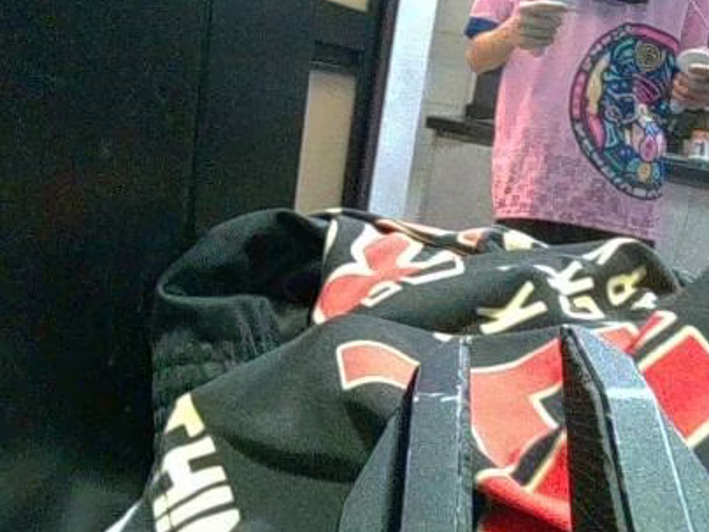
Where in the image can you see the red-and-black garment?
[704, 443]

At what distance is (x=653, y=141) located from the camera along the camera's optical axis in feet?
4.04

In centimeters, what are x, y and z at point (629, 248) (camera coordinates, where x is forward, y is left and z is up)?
(24.1, -9.6, 0.6)

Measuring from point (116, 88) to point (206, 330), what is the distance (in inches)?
3.07

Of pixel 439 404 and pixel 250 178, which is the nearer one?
pixel 439 404

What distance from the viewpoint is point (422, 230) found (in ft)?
0.88

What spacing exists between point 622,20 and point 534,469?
4.026 feet

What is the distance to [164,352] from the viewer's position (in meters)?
0.23

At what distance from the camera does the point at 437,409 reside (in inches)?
3.36

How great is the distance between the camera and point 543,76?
1.23m

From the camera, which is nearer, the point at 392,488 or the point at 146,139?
the point at 392,488

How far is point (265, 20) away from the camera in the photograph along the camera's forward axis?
300mm

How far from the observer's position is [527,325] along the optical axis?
21.7 centimetres

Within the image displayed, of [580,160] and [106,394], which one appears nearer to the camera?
[106,394]

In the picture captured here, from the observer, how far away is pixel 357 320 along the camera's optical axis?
0.659ft

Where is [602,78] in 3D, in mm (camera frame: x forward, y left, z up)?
(1207, -433, 328)

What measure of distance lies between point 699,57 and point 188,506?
1.25 m

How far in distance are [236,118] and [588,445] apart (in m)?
0.24
